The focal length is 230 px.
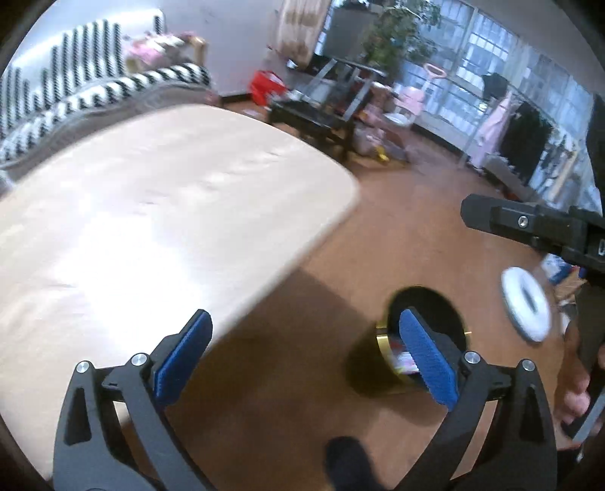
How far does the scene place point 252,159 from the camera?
1.040 ft

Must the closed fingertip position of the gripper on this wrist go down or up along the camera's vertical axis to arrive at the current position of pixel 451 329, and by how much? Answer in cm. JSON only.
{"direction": "down", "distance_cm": 16.6}

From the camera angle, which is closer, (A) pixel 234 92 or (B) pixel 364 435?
(B) pixel 364 435

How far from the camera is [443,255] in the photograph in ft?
3.214

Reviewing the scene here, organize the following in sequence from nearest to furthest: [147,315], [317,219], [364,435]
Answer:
[147,315] → [317,219] → [364,435]

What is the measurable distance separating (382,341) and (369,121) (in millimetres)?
1360

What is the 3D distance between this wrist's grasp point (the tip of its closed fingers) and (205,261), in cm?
10.7

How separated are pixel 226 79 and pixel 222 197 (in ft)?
6.533

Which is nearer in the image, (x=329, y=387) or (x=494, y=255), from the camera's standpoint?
(x=329, y=387)

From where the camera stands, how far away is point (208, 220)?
22.3cm

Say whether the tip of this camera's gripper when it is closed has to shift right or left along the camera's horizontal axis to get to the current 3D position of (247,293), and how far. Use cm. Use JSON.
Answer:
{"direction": "left", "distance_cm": 4.5}

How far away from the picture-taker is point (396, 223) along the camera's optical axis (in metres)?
1.053

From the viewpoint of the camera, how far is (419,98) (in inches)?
52.52

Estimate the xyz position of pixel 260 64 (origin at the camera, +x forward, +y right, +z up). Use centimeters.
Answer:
(168.8, -40.6, 171.9)

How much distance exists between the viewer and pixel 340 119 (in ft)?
3.572

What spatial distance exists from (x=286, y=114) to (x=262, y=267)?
114.4 cm

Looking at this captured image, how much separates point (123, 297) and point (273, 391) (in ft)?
1.588

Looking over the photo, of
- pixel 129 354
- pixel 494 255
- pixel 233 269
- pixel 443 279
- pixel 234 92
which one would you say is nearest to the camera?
pixel 129 354

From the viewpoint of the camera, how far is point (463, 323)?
42.3 centimetres

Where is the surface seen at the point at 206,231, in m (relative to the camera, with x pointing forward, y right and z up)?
(0.214, -0.095, 0.014)

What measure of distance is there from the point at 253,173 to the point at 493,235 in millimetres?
1767

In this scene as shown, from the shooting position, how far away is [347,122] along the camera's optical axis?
108.8cm

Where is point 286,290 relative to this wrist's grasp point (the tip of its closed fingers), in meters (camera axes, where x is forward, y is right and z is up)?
(0.571, -0.051, -0.102)

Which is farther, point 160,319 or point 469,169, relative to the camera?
point 469,169

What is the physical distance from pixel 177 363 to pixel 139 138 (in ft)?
1.407

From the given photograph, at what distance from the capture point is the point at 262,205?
254 mm

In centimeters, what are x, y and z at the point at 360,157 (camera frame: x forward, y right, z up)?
(146.5, 38.9, 59.7)
